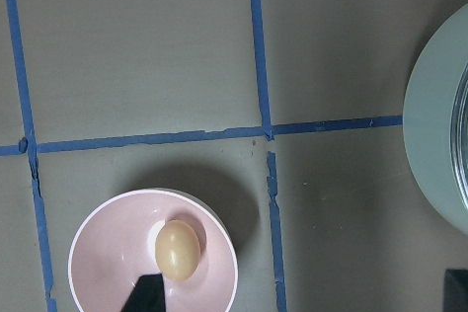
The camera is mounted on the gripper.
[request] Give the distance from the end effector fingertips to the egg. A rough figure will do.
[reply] 296 mm
